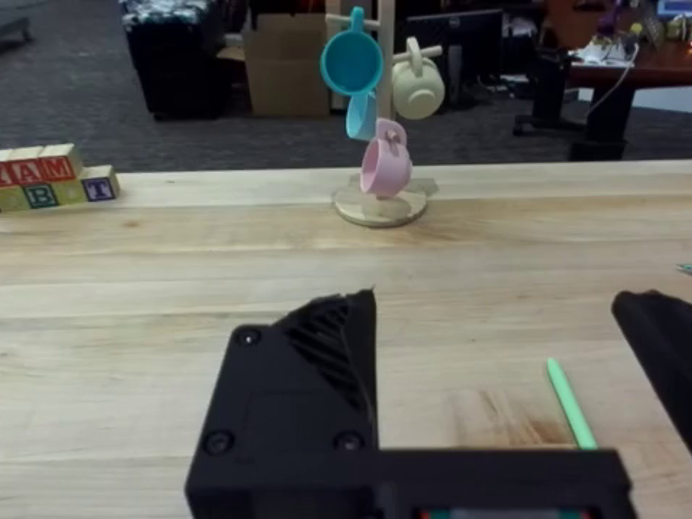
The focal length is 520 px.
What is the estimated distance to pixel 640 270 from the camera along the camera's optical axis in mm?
466

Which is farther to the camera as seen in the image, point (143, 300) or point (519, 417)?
point (143, 300)

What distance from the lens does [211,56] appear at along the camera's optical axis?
3125 mm

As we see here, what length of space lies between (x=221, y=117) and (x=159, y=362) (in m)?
3.041

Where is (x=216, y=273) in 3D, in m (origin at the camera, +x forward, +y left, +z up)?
(0.495, 0.119, -0.013)

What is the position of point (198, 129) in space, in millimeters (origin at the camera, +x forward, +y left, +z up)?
(3098, 847, 752)

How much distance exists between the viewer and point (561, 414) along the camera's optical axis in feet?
1.132

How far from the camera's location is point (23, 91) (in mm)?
3802

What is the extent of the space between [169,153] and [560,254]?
265.3cm

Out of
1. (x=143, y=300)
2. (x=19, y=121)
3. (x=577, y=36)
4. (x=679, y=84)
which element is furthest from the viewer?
(x=19, y=121)

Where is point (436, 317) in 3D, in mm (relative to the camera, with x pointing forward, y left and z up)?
(429, -75, -48)

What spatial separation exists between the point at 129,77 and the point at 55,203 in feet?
12.473

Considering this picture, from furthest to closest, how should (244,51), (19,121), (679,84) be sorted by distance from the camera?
(19,121)
(244,51)
(679,84)

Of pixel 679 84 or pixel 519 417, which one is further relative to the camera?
pixel 679 84

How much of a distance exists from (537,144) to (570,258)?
246.8cm

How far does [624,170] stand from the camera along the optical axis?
62.3 cm

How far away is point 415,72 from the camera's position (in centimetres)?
49.7

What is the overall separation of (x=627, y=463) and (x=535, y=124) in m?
2.802

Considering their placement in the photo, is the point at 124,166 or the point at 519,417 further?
the point at 124,166

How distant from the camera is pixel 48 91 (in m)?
3.782

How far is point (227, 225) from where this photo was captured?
0.564 m

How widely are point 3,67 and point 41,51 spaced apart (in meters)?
0.420

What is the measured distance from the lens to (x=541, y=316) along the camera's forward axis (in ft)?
1.390
